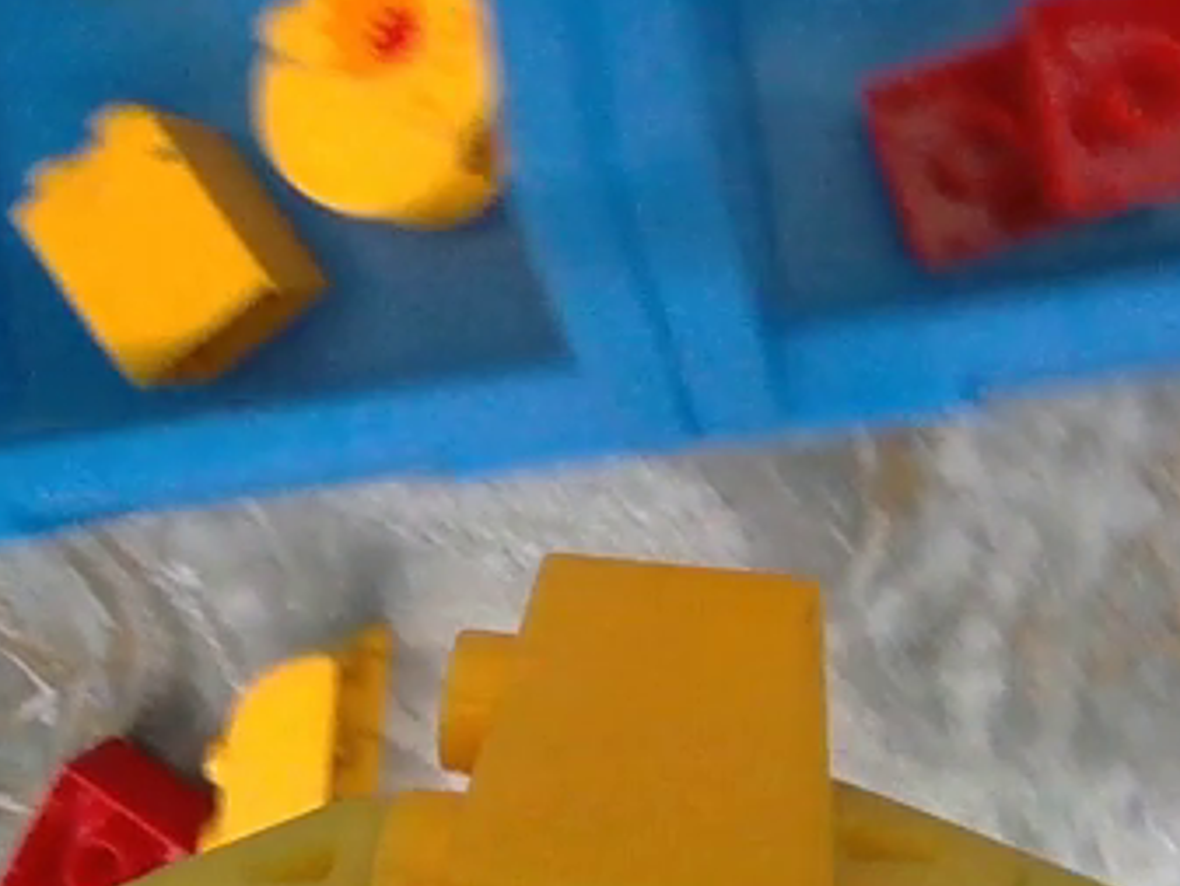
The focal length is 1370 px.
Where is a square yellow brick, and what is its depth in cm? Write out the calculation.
Position in the image: (152, 222)
Edge pixels: (89, 142), (247, 352)
Size in the image = √((247 - 89)² + (352 - 142)²) = 263 px
Real size ≈ 4.8 cm
Distance from the camera = focal length · real size / size in the image = 1370 · 4.8 / 263 = 25.0 cm
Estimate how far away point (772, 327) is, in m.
0.193
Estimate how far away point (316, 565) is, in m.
0.272
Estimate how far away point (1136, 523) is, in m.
0.244
